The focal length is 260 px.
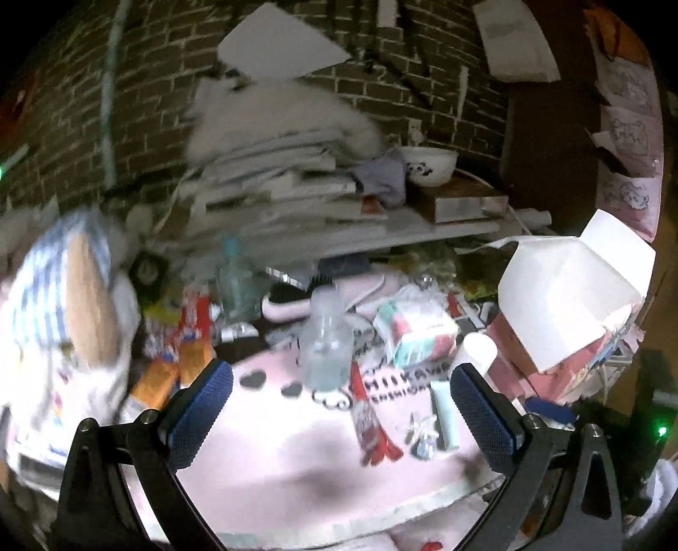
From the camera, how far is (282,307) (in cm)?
31.3

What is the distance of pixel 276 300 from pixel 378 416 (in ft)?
0.592

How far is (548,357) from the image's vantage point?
0.170 metres

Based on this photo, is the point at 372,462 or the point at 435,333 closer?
the point at 372,462

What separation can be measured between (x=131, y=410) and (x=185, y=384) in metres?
0.070

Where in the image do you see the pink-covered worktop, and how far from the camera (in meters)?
(296,449), 0.193 meters

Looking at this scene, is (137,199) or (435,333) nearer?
(435,333)

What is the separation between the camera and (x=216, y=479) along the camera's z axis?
15.7cm

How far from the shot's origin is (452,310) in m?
0.358

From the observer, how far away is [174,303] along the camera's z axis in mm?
316

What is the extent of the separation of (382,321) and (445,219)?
0.217 m

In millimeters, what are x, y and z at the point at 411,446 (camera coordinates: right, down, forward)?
(65, 142, 197)

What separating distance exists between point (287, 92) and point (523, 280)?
49.1 centimetres

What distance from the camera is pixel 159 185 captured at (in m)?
0.522

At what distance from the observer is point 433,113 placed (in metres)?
0.582

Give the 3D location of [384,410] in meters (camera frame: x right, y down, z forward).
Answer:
(0.044, 0.117, 0.231)

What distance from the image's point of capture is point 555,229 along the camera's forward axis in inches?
20.65

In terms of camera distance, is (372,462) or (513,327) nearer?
(372,462)
